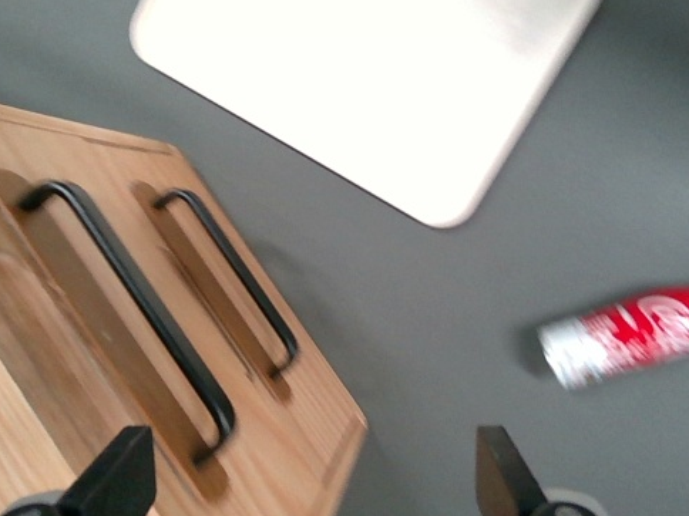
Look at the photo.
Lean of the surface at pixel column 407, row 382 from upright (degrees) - 90°
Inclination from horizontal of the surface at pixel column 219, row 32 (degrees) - 0°
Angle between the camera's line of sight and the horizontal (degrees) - 77°
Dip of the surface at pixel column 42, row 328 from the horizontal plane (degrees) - 88°
